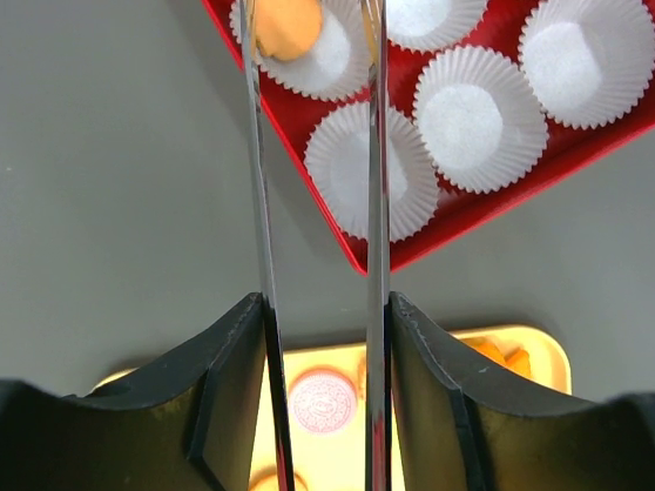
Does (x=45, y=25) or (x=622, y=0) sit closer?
(x=622, y=0)

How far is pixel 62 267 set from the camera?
28.4 centimetres

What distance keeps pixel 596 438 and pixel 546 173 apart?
0.22 metres

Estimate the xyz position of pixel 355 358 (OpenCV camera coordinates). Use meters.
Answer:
(0.017, 0.072, 0.291)

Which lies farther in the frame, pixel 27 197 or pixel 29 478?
pixel 27 197

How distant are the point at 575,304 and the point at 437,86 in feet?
0.54

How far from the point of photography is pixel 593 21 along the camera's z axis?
0.26 meters

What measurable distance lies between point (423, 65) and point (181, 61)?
0.461ft

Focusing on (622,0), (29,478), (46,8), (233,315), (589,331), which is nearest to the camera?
(29,478)

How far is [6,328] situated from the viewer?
0.29 metres

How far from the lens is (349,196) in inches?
10.69

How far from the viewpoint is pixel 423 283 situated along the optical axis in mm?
288

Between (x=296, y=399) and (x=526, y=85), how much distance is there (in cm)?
22.8

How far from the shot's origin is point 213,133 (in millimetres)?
273

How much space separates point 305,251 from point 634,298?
0.695 ft

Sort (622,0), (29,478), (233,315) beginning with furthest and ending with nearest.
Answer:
(622,0), (233,315), (29,478)

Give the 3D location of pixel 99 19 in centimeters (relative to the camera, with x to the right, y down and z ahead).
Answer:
(-13.3, -13.2, 26.3)

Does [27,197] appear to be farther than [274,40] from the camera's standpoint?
Yes

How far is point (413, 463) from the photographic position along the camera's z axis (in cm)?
10.4

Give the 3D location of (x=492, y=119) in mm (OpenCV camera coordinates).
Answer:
(97, -74, 270)

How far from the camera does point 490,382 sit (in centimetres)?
7.8

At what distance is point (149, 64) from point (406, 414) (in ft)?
0.81

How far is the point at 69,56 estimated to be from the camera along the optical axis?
10.48 inches
